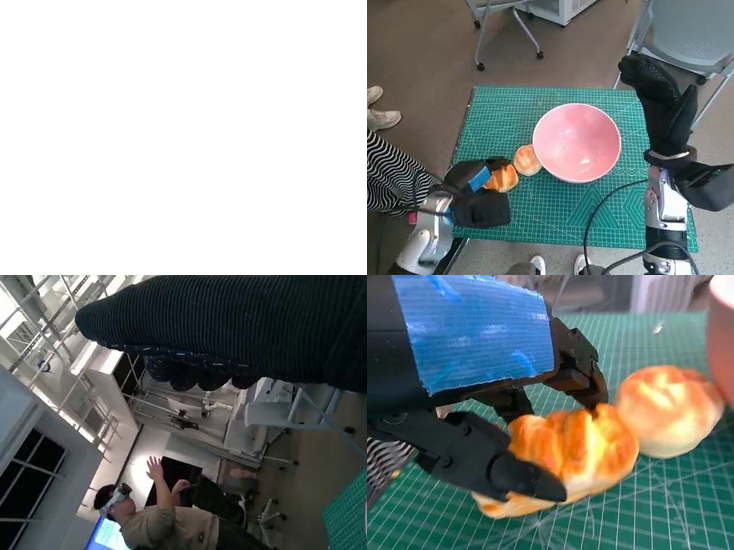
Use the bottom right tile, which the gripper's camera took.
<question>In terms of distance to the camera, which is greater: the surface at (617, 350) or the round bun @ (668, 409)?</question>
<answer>The surface at (617, 350)</answer>
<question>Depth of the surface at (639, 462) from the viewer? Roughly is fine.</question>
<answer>16 cm</answer>
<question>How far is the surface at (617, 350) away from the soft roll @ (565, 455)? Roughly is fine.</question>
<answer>20 cm</answer>
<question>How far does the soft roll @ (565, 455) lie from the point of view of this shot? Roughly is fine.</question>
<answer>13 cm</answer>
